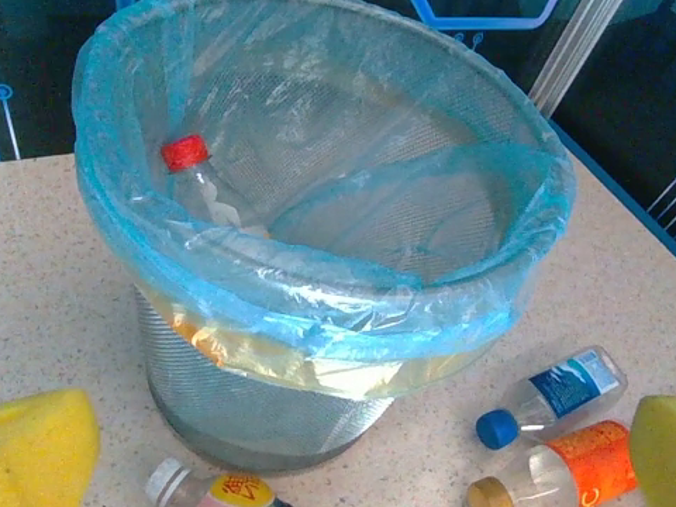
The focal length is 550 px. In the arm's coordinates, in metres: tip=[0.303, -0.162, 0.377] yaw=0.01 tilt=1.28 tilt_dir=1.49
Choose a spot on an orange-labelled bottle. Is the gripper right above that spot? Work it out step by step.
Orange-labelled bottle: pixel (565, 476)
Going straight down, the gripper lands: below the image
Offset right in the image ≈ 0.253 m
Offset up in the image ≈ 0.125 m
Image right, in the arm's axes = (cos(yaw), sin(yaw)) = (cos(0.01), sin(0.01)) = (1.000, 0.010)
Image up, in the arm's axes = (-sin(yaw), cos(yaw)) = (-0.010, 1.000)
Move = offset right * image right + offset up * image up = 0.253 * (1.000, 0.010) + 0.125 * (-0.010, 1.000) = (0.252, 0.128) m
New position = tip + move = (0.303, -0.162) + (0.252, 0.128) = (0.555, -0.034) m
Distance to move = sqrt(0.252^2 + 0.128^2) = 0.283 m
Lined up (within 0.02 m)? 0.283 >= 0.02, so no
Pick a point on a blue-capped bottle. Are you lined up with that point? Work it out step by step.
Blue-capped bottle: pixel (555, 395)
Going straight down, the gripper lands: below the image
Offset right in the image ≈ 0.261 m
Offset up in the image ≈ 0.195 m
Image right, in the arm's axes = (cos(yaw), sin(yaw)) = (cos(0.01), sin(0.01)) = (1.000, 0.010)
Image up, in the arm's axes = (-sin(yaw), cos(yaw)) = (-0.010, 1.000)
Move = offset right * image right + offset up * image up = 0.261 * (1.000, 0.010) + 0.195 * (-0.010, 1.000) = (0.259, 0.198) m
New position = tip + move = (0.303, -0.162) + (0.259, 0.198) = (0.562, 0.036) m
Distance to move = sqrt(0.259^2 + 0.198^2) = 0.326 m
Lined up (within 0.02 m)? 0.326 >= 0.02, so no
